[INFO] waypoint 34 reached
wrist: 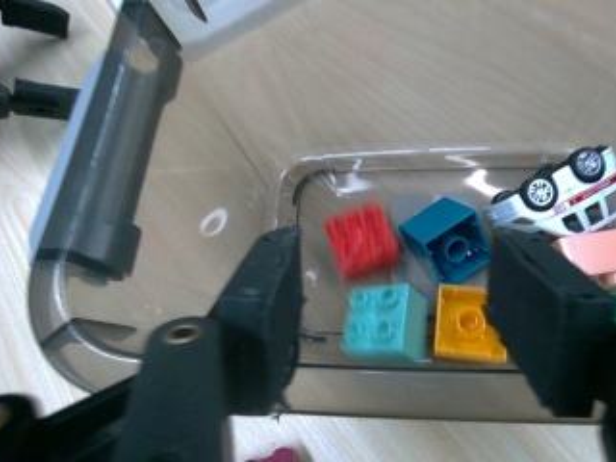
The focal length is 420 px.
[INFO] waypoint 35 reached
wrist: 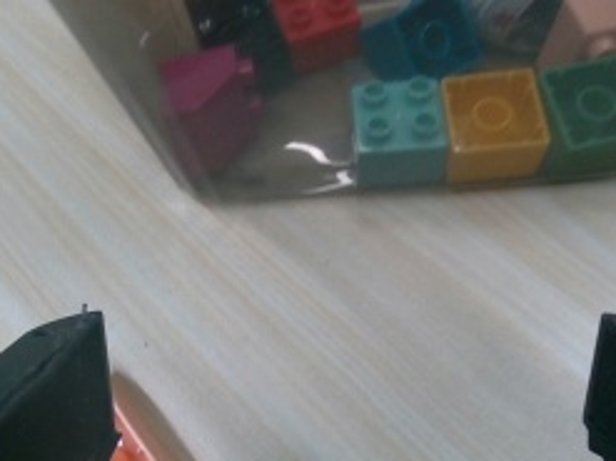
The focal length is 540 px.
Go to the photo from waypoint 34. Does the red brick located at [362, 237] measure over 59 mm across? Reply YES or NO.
NO.

